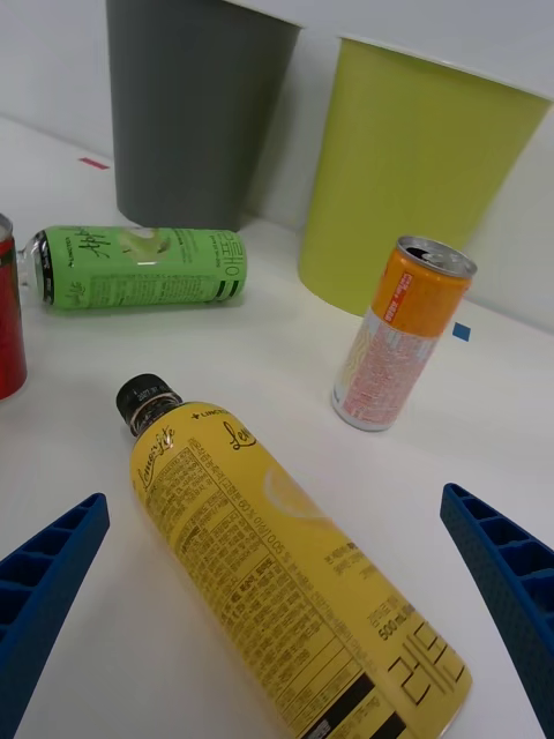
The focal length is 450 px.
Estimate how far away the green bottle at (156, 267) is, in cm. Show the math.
Physical size: about 17.5 cm
Endpoints: (23, 267), (246, 267)
Size in the image = 246 - 23 = 223 px
Depth = focal length * physical size / size in the image = 450 * 17.5 / 223 = 35.3 cm
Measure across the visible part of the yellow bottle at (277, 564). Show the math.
Physical size: about 5.8 cm
Endpoints: (219, 618), (327, 518)
Size in the image = sqrt((327 - 219)^2 + (618 - 518)^2) = 147 px
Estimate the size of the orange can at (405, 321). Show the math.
Physical size: about 13.9 cm
Endpoints: (356, 427), (442, 244)
Size in the image = sqrt((442 - 356)^2 + (427 - 244)^2) = 202 px
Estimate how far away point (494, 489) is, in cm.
32.3
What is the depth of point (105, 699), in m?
0.175
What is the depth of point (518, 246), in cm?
55.1
